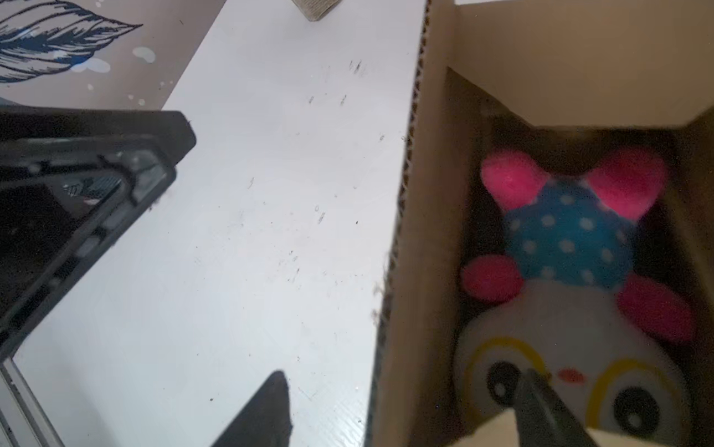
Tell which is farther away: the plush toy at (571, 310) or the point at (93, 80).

The point at (93, 80)

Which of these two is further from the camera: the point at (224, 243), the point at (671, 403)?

The point at (224, 243)

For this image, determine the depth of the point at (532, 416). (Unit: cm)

About 8.2 centimeters

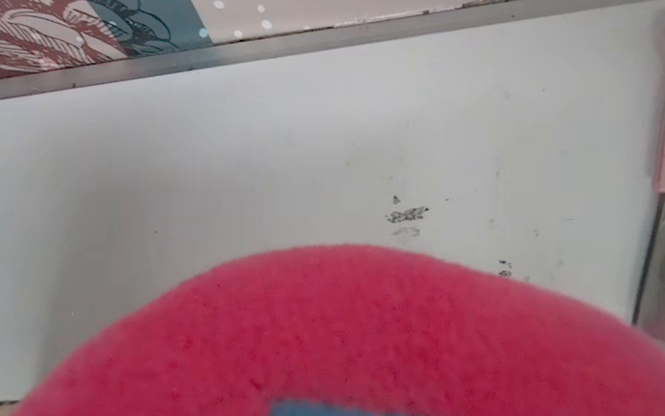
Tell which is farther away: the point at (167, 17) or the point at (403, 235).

The point at (167, 17)

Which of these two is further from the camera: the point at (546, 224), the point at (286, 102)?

The point at (286, 102)

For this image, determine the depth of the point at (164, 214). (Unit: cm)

About 42.6 centimeters

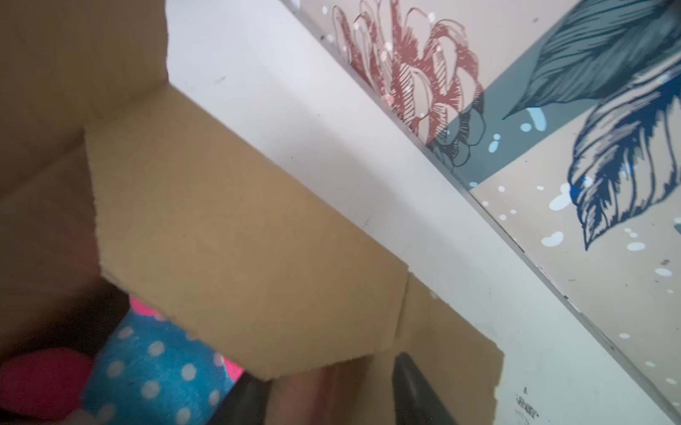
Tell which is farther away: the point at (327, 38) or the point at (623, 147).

The point at (327, 38)

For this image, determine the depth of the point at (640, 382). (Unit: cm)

About 40.0 centimeters

